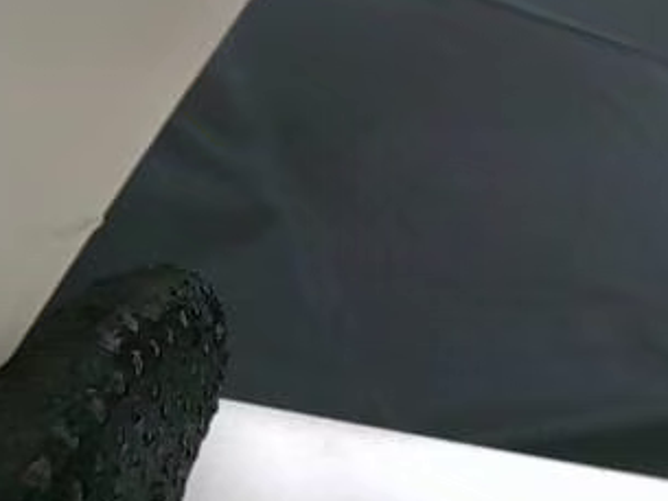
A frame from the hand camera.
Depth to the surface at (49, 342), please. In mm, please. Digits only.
78
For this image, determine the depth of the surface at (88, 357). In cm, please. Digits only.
7.4
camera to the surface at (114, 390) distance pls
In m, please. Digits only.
0.074
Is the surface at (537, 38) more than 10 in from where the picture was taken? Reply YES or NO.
YES.
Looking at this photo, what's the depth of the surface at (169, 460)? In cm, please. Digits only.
8.5
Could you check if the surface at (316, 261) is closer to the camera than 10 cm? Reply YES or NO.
NO.
